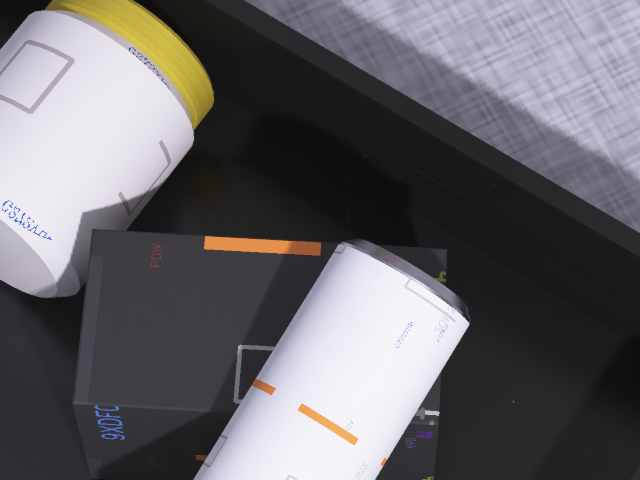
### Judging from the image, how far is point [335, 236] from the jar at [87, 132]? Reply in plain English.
About 119 millimetres, straight-line.

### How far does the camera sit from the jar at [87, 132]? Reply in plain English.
I'd say 954 millimetres.

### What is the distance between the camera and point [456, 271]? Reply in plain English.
I'd estimate 1013 millimetres.

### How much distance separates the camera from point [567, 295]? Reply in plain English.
Looks like 1001 millimetres.

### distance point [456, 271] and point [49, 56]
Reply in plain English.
Approximately 181 millimetres.

